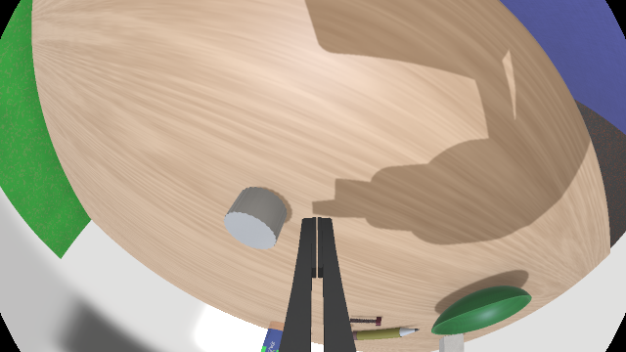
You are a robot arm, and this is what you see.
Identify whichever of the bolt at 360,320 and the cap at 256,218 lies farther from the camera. bolt
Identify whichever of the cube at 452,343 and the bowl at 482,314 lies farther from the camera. cube
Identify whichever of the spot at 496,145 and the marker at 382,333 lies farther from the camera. marker at 382,333
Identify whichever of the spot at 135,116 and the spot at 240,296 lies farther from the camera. spot at 240,296
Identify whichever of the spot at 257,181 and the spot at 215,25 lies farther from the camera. spot at 257,181
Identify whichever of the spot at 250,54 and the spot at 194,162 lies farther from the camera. spot at 194,162
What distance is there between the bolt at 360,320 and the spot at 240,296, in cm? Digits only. 16.3
